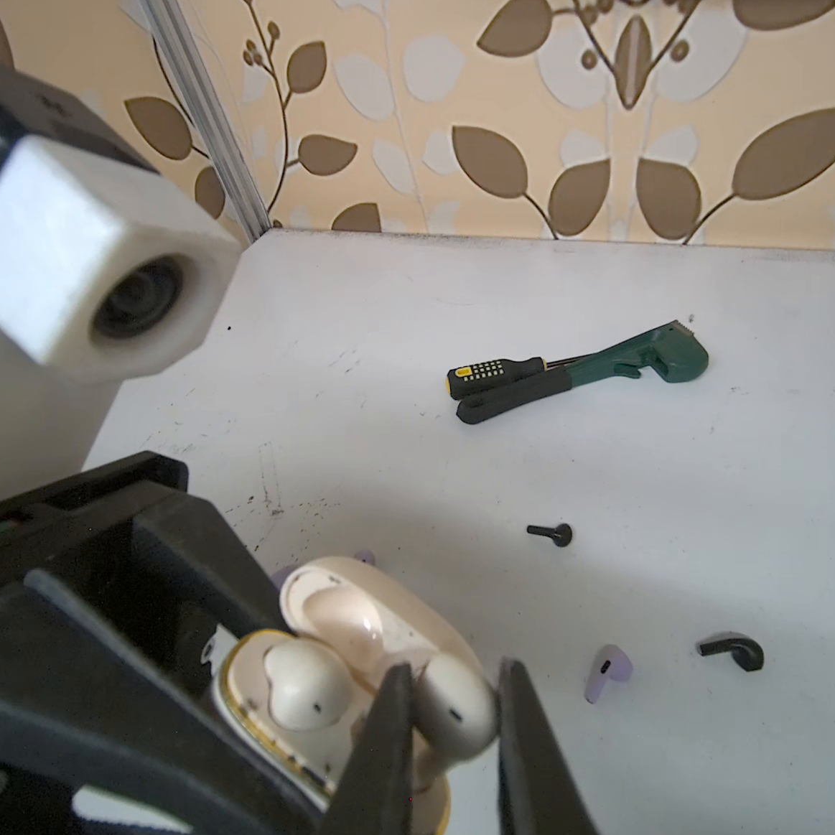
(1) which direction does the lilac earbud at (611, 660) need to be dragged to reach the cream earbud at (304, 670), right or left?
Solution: Left.
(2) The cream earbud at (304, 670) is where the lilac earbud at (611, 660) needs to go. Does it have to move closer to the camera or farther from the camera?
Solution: Closer.
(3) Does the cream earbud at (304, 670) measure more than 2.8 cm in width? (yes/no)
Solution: No.
